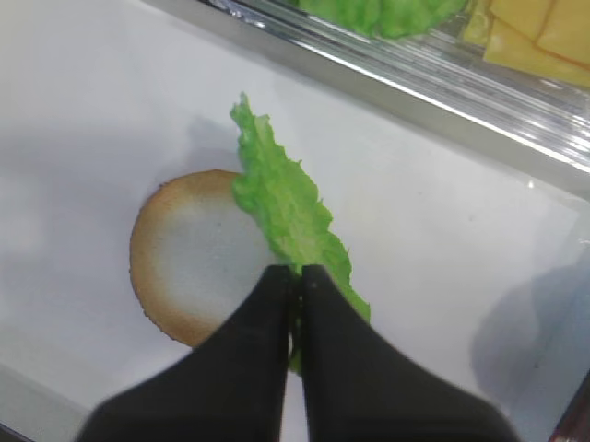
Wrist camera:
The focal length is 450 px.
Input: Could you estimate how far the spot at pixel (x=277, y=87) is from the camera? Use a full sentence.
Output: The distance from the camera to the spot at pixel (x=277, y=87) is 23.8 centimeters.
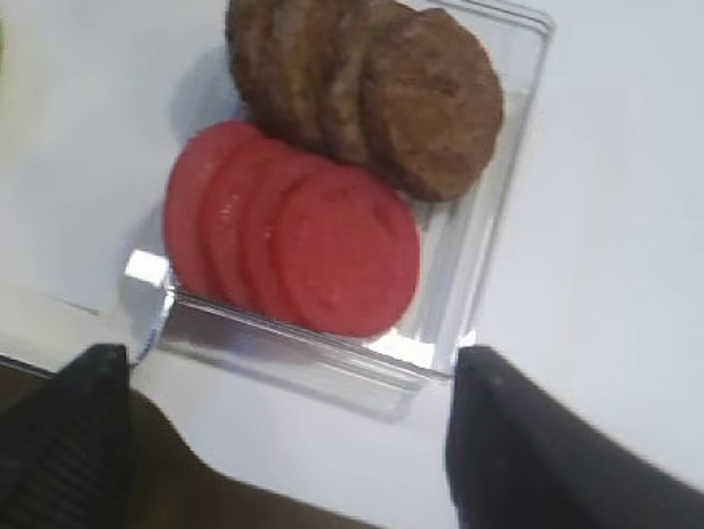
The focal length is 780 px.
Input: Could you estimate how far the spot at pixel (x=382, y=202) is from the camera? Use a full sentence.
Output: The distance from the camera to the spot at pixel (x=382, y=202) is 37.6 centimeters.
